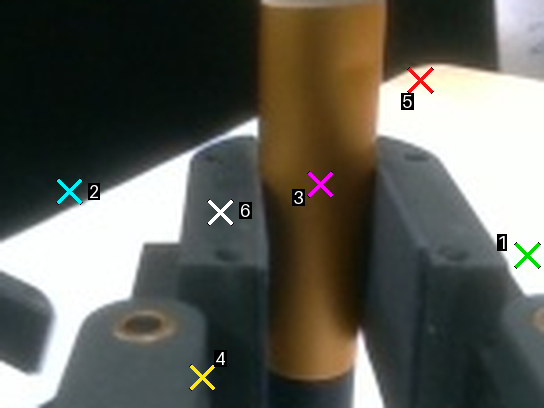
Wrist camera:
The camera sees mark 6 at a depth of 8.7 centimetres.
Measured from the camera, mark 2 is 134.2 centimetres away.
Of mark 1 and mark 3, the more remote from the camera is mark 1.
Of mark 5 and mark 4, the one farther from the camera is mark 5.
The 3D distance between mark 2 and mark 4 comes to 132.3 centimetres.
